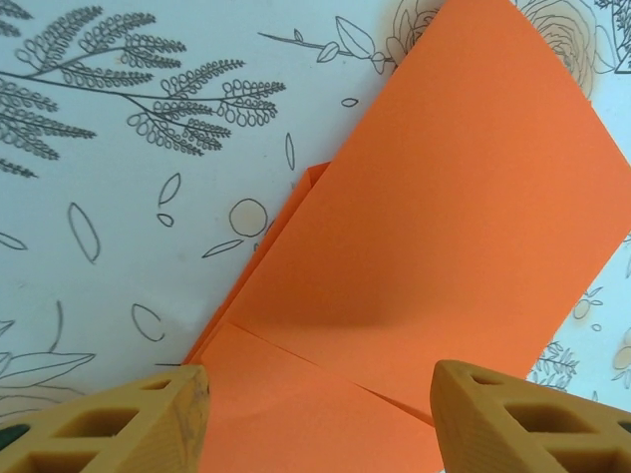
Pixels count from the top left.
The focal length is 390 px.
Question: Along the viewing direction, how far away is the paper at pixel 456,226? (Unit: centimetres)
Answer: 11.0 centimetres

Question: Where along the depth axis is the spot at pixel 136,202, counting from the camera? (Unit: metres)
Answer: 0.084 metres

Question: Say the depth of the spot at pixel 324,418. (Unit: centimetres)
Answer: 11.2 centimetres

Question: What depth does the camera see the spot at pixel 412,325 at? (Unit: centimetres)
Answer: 11.4 centimetres

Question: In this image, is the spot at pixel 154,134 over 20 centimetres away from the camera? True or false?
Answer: false

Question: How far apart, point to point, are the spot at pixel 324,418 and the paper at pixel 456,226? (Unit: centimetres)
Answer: 6.6 centimetres

